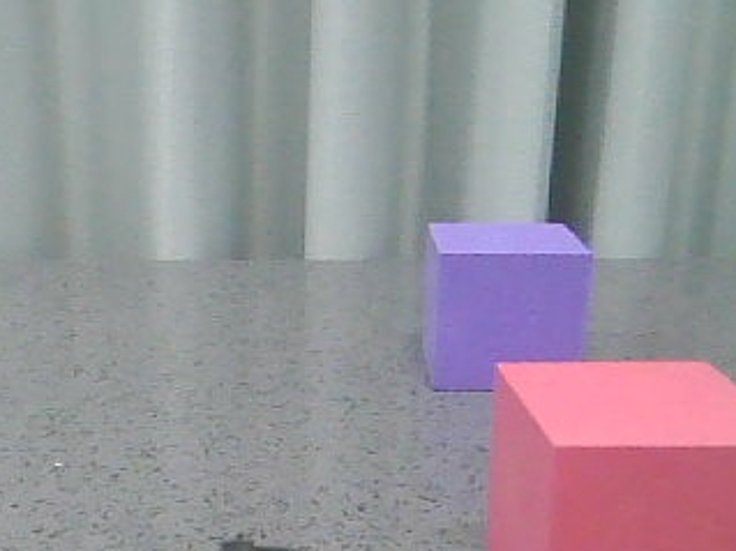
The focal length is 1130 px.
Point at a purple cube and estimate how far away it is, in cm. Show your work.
Location: (506, 298)
Opposite edges: (425, 306), (587, 306)
Apparent size = 587 - 425 = 162 px
True size ≈ 6.4 cm
Depth = focal length · true size / apparent size = 1130 · 6.4 / 162 = 44.6 cm
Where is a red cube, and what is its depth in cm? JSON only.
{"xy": [644, 482], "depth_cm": 27.4}
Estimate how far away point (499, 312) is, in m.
0.47
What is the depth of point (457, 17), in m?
0.68
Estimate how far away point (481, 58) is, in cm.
67.9
